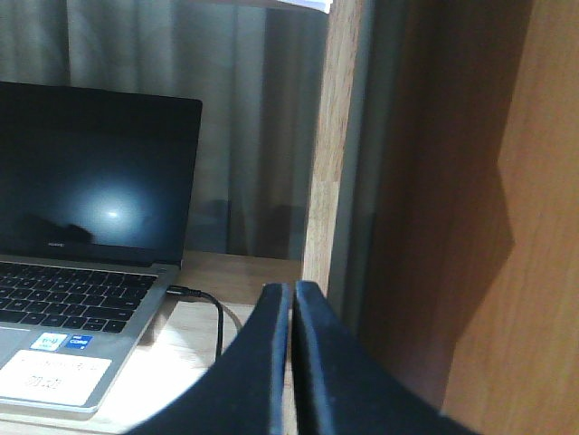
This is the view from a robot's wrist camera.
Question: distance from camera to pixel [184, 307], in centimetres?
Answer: Somewhere near 49.3 cm.

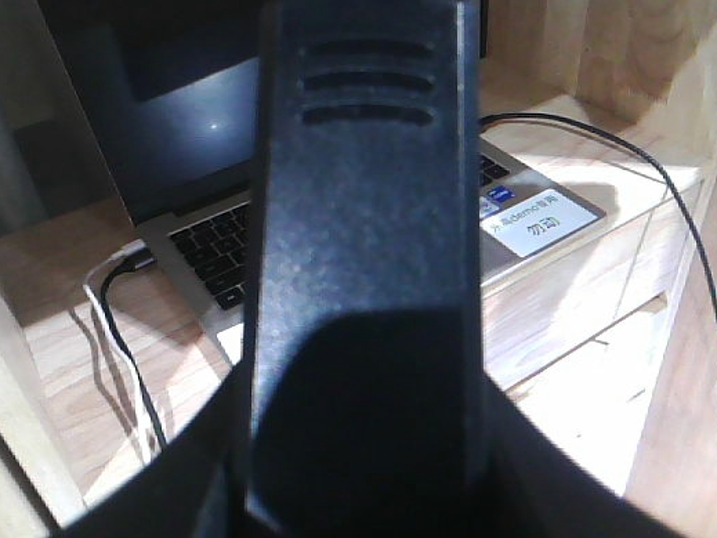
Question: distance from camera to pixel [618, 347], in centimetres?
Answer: Somewhere near 70.9 cm.

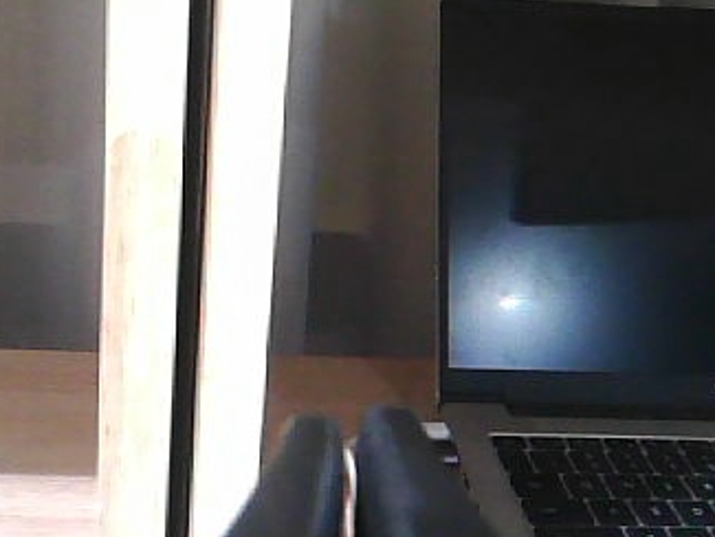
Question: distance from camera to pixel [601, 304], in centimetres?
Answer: Somewhere near 56.1 cm.

